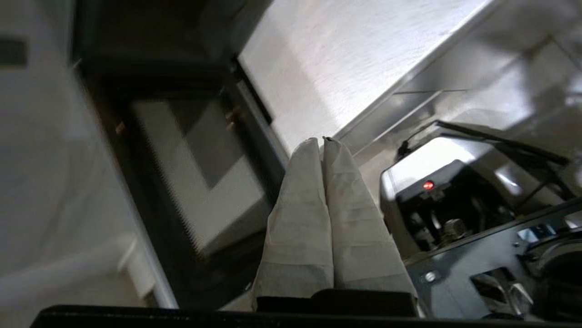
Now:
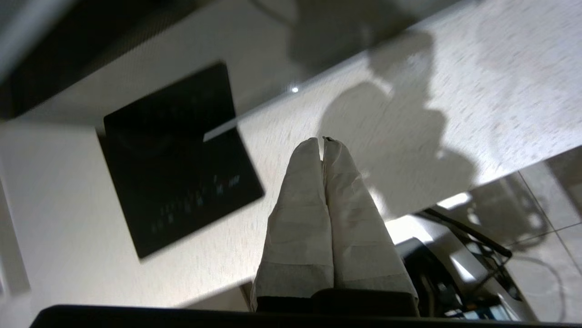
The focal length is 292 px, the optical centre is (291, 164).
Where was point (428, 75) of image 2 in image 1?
out of view
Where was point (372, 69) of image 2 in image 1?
out of view
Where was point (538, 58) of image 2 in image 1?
out of view
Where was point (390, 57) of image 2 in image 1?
out of view
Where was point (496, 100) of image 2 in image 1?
out of view
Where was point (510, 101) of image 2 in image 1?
out of view
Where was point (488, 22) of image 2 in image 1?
out of view
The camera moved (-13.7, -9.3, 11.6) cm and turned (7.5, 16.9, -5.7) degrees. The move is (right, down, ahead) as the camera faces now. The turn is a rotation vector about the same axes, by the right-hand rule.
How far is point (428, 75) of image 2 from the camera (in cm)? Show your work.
Match in image 1: out of view, so can't triangulate
Estimated depth ≈ 31.4 cm
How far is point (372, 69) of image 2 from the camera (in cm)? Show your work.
Match in image 1: out of view, so can't triangulate
Estimated depth ≈ 33.8 cm
